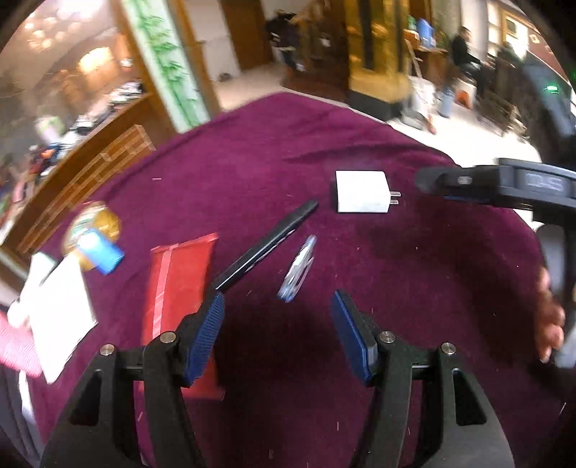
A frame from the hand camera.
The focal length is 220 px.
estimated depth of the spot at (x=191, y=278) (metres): 0.20
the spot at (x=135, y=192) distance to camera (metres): 0.35
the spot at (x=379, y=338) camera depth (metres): 0.07
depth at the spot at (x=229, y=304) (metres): 0.20
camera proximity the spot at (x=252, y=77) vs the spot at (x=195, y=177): spot at (x=195, y=177)
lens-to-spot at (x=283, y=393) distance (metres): 0.14
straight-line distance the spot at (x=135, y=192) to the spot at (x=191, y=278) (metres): 0.27
